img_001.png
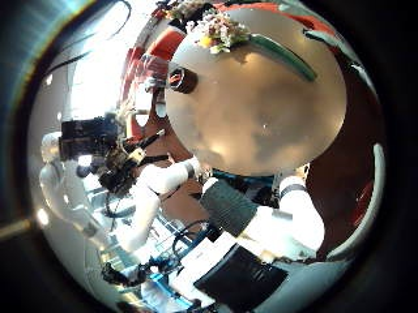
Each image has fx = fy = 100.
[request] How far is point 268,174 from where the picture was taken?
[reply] It's about 31.1 centimeters away.
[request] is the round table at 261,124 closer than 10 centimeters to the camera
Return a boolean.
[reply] false
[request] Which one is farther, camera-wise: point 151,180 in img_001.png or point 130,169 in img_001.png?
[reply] Point 151,180 in img_001.png is the more distant one.
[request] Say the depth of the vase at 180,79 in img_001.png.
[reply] Close to 36.8 centimeters.
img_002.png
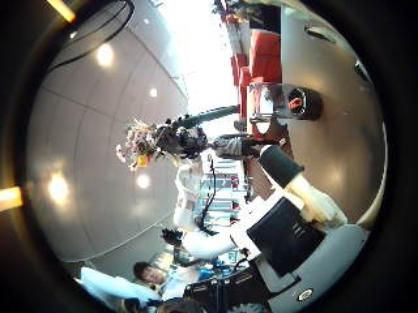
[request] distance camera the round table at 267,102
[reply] Looks like 24.7 centimeters.
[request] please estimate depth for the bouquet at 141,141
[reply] 34.1 centimeters or so.
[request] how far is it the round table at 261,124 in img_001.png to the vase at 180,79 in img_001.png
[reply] That's roughly 39.0 centimeters.
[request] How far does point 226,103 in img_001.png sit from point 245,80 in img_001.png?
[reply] That's roughly 11.5 centimeters.
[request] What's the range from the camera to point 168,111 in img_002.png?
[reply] 303.2 centimeters.
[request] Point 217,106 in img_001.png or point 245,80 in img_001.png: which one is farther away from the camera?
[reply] That's point 217,106 in img_001.png.
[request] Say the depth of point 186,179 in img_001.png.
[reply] Roughly 44.0 centimeters.
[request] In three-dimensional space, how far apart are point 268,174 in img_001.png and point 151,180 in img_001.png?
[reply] I get 43.4 centimeters.
